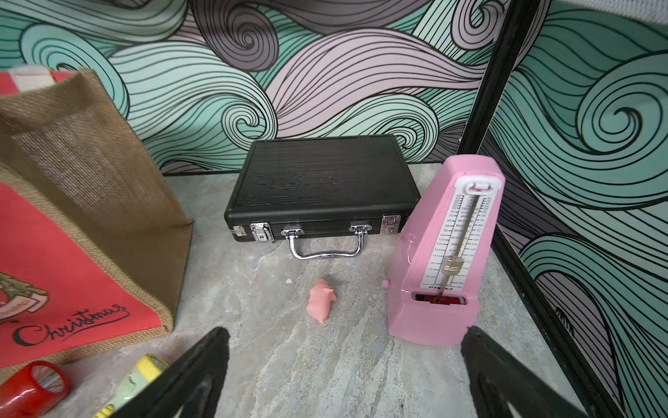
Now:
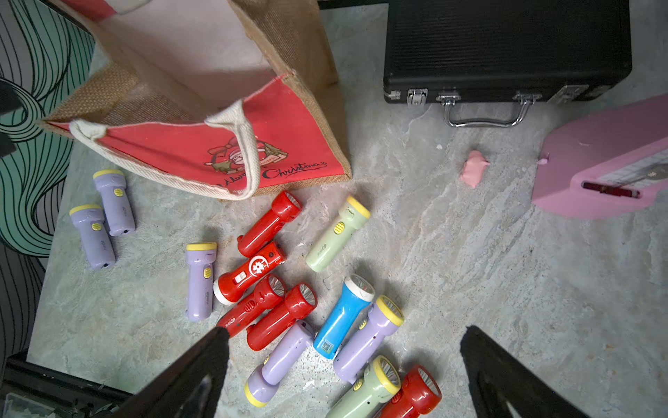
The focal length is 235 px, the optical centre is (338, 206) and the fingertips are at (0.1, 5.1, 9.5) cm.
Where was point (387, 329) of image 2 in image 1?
out of view
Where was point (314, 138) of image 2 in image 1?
[78, 262]
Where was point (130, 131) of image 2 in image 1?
out of view
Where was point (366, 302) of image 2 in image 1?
out of view
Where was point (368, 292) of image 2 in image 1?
out of view
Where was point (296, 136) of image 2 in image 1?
[46, 257]
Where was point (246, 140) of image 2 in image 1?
out of view
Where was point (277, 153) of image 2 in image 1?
[29, 292]
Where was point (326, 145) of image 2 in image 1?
[103, 273]
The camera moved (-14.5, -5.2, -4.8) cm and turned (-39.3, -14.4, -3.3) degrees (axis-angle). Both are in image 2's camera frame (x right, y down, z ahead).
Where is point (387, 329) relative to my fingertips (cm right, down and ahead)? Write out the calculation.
Match in image 1: out of view, so can't triangulate
Depth by eye ≈ 32.5 cm
Right of the camera ≈ 6.7 cm
Down from the camera ≈ 15.8 cm
Offset = (right, down, depth) - fingertips = (6.7, 15.8, 32.5) - (0.1, 5.1, 9.5) = (6.6, 10.7, 23.0) cm
Between the fingers? no
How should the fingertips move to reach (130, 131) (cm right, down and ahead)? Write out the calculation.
Match in image 1: out of view, so can't triangulate
Depth by eye ≈ 20.5 cm
Right of the camera ≈ -18.2 cm
Down from the camera ≈ -6.1 cm
Offset = (right, down, depth) - fingertips = (-18.2, -6.1, 20.5) - (0.1, 5.1, 9.5) = (-18.3, -11.2, 11.0) cm
Between the fingers? no
